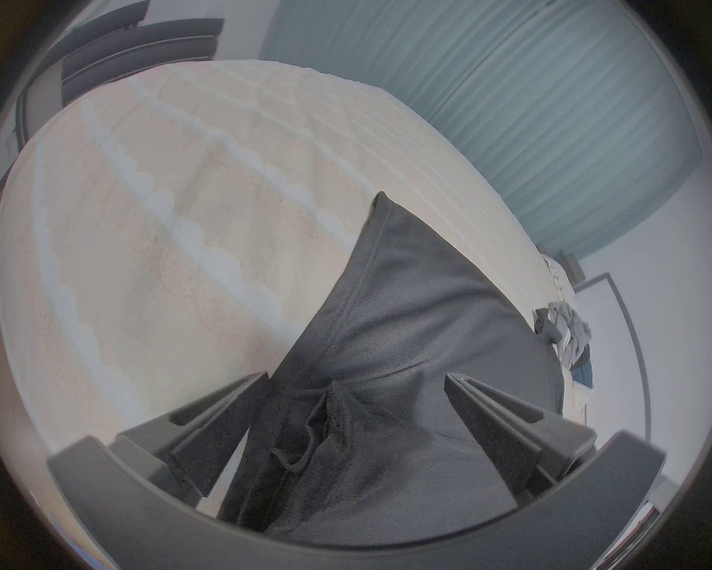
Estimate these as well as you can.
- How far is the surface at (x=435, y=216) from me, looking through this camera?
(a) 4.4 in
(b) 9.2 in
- b
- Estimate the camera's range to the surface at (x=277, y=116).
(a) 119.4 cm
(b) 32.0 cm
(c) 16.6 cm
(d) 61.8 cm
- c
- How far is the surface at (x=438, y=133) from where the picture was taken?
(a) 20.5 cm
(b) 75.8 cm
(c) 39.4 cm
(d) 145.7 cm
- b
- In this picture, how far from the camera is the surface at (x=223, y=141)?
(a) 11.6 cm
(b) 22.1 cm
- a
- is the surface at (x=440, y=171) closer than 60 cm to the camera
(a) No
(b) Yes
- b
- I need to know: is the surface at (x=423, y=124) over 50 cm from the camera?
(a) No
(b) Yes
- b
